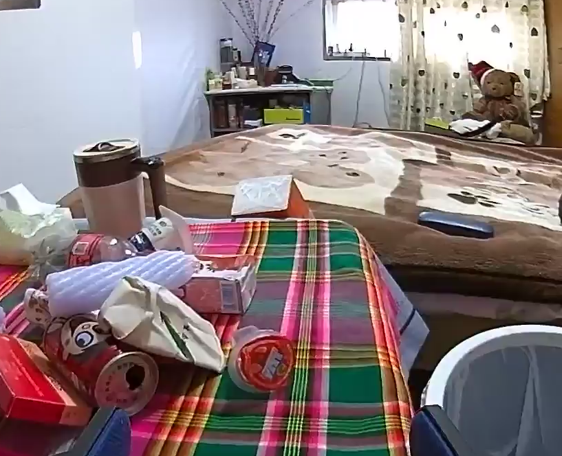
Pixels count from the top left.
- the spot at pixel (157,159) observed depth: 19.1 in
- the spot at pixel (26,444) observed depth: 8.2 in
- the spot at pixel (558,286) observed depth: 21.8 in
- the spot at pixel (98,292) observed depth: 10.7 in
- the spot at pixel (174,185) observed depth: 37.4 in
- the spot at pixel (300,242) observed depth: 19.9 in
